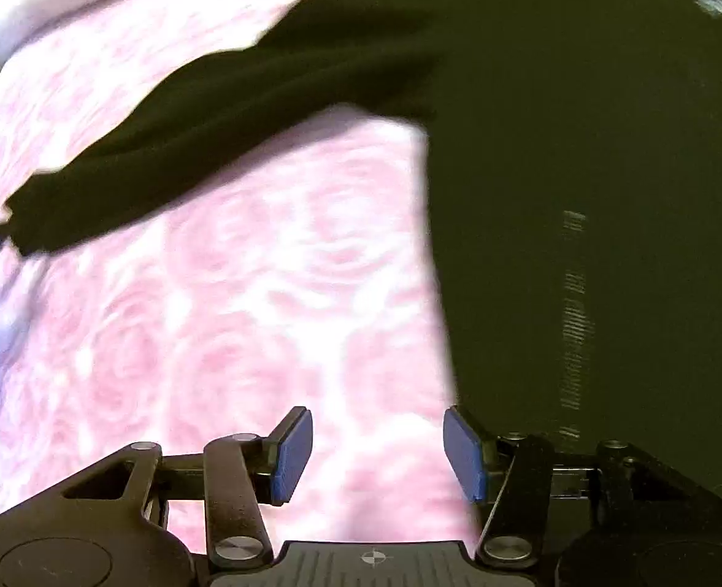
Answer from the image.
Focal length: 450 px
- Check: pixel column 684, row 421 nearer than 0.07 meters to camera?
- No
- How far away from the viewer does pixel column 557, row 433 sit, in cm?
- 17.8 centimeters
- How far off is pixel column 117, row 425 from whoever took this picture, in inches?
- 9.3 inches
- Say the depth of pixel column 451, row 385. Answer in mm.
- 196 millimeters
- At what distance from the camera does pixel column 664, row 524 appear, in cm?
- 5.5 centimeters
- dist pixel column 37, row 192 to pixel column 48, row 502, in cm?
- 32.5 centimeters
